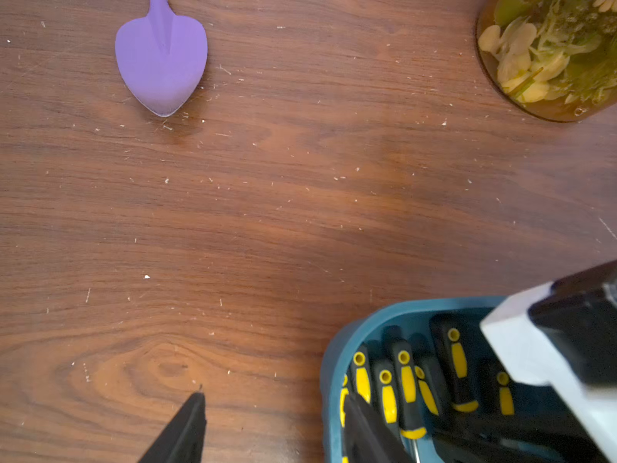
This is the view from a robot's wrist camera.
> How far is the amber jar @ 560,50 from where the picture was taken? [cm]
20.1 cm
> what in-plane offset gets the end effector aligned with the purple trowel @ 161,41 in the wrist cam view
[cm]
9.1 cm left and 13.6 cm up
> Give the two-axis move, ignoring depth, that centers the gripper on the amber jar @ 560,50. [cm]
22.2 cm right and 12.7 cm up
